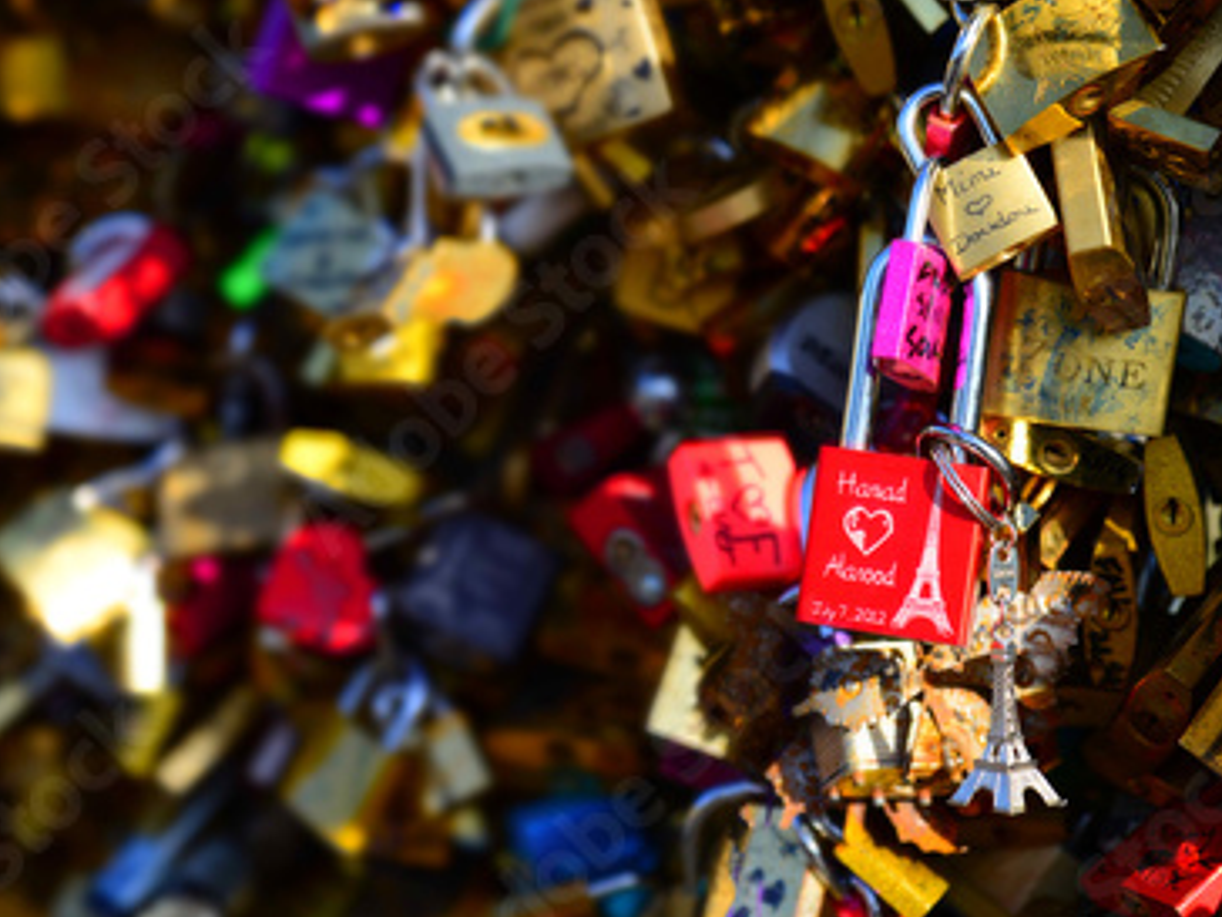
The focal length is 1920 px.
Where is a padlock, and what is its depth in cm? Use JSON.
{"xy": [894, 515], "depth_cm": 42.3}
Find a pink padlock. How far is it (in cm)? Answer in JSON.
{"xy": [914, 277], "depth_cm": 42.4}
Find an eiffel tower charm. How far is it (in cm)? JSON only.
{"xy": [1005, 747], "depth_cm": 41.9}
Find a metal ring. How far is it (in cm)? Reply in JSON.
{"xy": [958, 482], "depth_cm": 42.1}
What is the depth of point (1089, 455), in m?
0.445
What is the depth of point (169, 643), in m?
0.630
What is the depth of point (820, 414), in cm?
51.0
